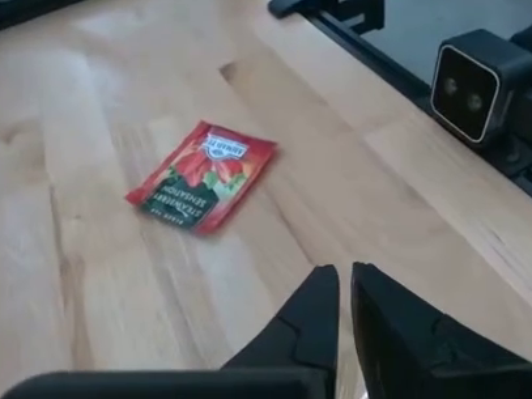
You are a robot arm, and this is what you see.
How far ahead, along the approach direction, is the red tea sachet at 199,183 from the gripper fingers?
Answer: 14.3 centimetres
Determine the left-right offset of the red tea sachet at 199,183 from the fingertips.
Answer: left by 7.1 centimetres
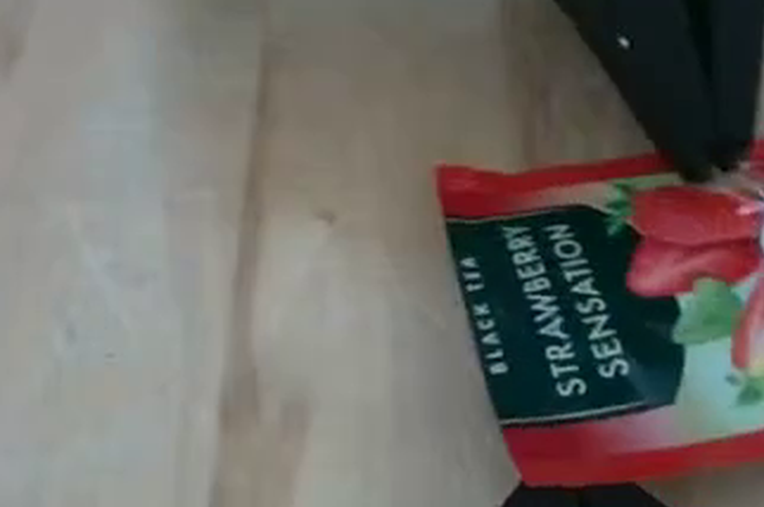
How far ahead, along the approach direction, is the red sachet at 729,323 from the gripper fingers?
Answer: 0.9 centimetres
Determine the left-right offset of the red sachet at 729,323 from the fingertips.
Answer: right by 2.4 centimetres
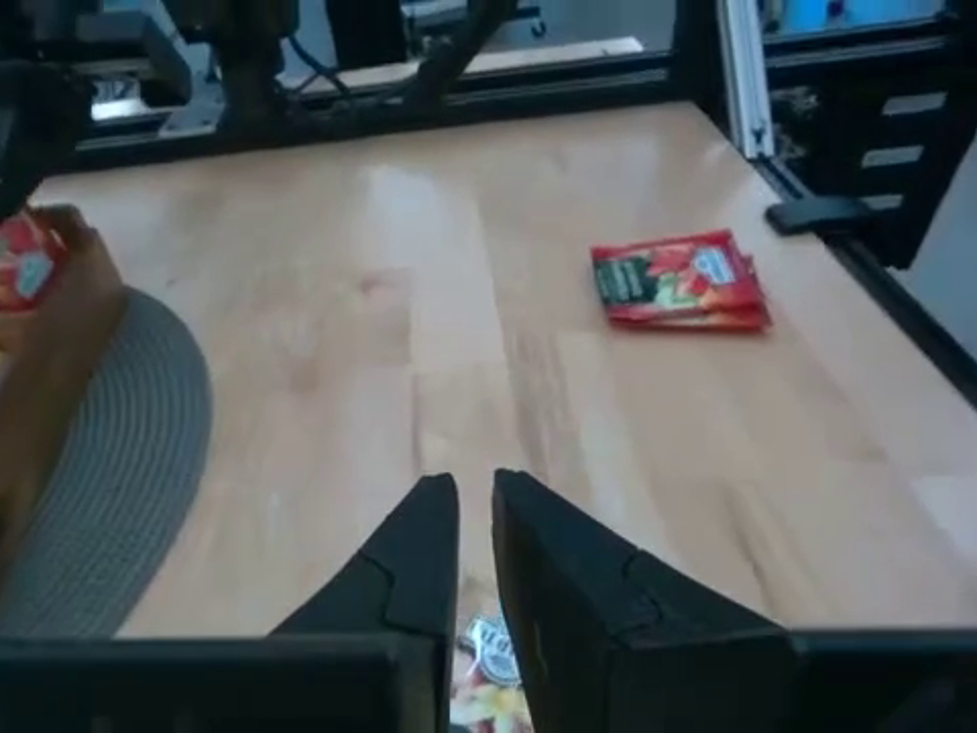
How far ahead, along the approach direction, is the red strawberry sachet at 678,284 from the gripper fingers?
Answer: 23.4 centimetres
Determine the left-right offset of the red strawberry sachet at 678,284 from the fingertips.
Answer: right by 12.8 centimetres
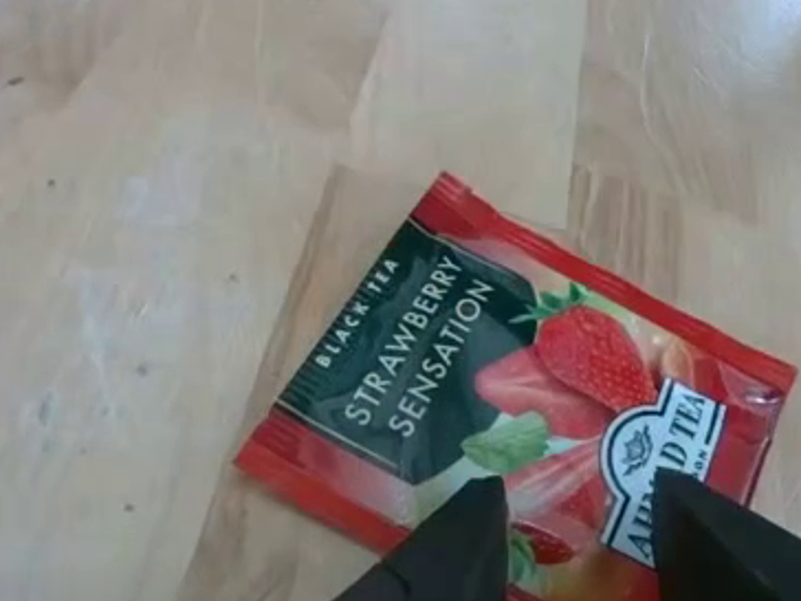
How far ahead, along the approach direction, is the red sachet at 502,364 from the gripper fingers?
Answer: 1.7 centimetres
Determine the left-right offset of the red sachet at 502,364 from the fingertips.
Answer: left by 1.1 centimetres
